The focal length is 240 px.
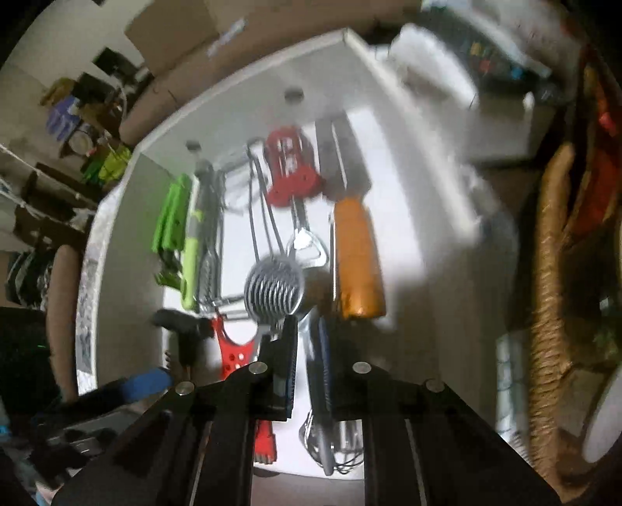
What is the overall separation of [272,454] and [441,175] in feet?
0.762

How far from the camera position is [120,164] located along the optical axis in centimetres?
99.1

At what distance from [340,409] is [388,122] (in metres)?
0.187

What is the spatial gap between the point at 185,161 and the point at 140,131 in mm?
848

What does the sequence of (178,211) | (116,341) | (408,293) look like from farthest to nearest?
(178,211) → (116,341) → (408,293)

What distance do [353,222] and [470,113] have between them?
12.7 cm

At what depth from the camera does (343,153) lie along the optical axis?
21.5cm

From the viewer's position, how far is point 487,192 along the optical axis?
5.90 inches

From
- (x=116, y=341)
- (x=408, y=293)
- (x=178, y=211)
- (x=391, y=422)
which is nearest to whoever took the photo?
(x=391, y=422)

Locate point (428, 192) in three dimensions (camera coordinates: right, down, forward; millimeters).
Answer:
(62, -33, 106)

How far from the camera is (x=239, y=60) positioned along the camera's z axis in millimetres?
591

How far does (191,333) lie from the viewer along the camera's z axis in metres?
0.212

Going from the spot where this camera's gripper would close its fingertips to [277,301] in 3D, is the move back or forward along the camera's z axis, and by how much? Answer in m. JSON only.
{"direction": "forward", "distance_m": 0.036}

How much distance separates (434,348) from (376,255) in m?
0.082

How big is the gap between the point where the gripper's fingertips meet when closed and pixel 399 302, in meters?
0.077

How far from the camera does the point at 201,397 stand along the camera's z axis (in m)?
0.063

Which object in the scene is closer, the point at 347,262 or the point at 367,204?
the point at 347,262

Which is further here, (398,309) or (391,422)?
(398,309)

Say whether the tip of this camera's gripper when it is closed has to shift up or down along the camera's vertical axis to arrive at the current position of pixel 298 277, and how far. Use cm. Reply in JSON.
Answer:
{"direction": "up", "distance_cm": 2.4}

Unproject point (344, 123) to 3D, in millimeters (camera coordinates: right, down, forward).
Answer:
(42, -145, 226)

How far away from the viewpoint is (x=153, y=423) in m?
0.046

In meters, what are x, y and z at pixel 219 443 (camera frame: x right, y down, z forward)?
(-0.020, 0.044, 0.041)

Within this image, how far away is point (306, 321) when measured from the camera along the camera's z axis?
162mm

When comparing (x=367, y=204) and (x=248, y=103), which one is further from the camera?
(x=248, y=103)

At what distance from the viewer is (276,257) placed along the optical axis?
0.540ft

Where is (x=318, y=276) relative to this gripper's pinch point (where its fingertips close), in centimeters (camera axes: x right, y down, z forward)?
(0.9, -2.2, 6.8)

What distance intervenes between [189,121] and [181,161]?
7.2cm
